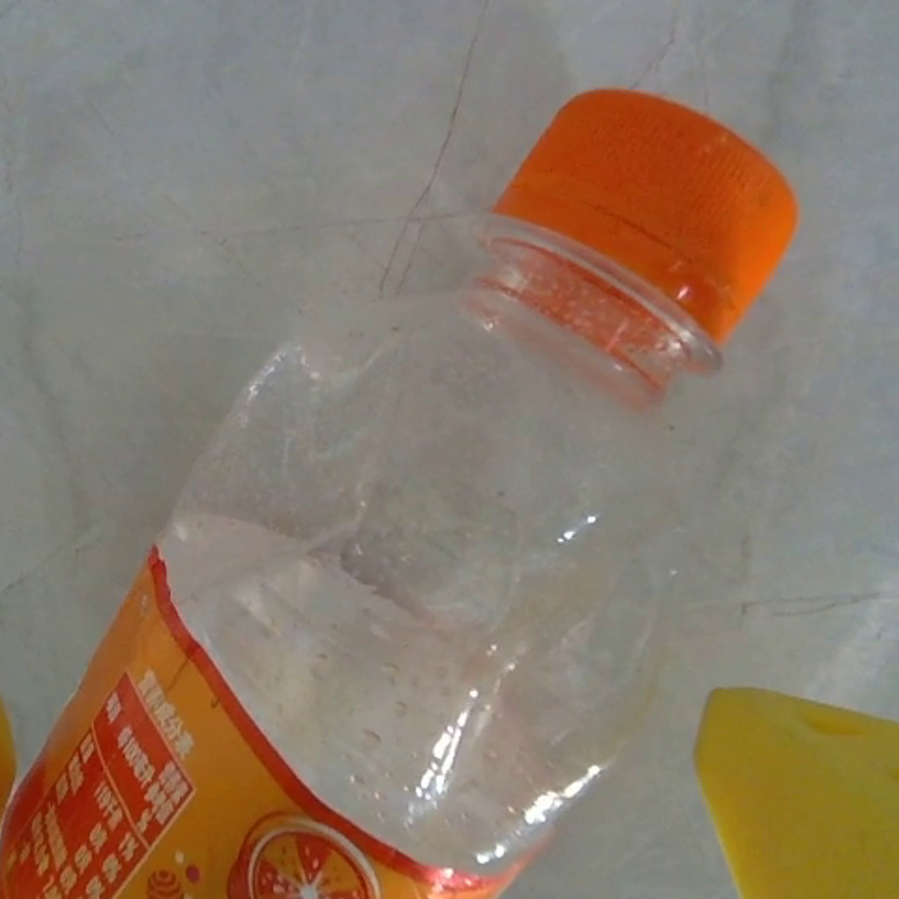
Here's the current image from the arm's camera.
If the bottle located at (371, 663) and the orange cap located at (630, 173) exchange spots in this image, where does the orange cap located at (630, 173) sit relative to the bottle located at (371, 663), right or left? Left.
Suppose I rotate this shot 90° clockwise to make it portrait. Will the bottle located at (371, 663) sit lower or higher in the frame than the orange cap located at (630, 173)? Higher.
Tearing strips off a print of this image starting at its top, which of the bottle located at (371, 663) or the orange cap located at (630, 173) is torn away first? The orange cap.
